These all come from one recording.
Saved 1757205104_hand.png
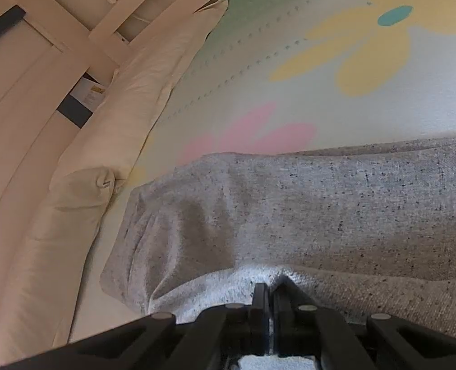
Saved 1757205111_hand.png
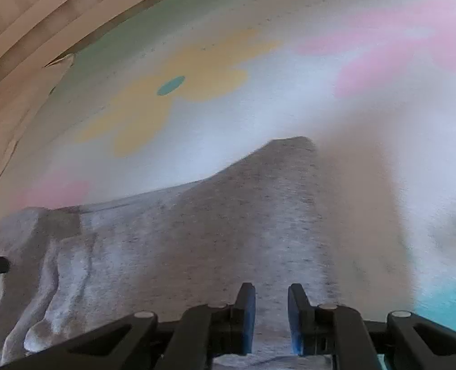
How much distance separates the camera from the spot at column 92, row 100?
Close to 27.9 in.
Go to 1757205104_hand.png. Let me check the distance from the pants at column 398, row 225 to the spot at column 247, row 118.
My estimate is 10.8 in.
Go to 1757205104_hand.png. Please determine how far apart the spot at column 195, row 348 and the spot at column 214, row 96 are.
The distance is about 20.4 in.
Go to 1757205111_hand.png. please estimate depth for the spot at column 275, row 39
20.0 in.
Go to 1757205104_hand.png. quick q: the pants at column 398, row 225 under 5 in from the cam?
No
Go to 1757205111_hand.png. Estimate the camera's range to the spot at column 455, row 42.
The camera is 13.1 in from the spot at column 455, row 42.
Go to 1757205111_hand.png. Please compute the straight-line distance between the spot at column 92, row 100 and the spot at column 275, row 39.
They're about 17.0 in apart.
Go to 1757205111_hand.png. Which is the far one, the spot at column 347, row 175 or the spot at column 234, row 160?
It's the spot at column 234, row 160.
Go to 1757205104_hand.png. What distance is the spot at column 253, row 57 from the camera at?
Maybe 21.7 in.
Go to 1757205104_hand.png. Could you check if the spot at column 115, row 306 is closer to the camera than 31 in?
Yes
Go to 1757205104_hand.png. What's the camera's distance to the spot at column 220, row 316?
The camera is 3.6 in from the spot at column 220, row 316.
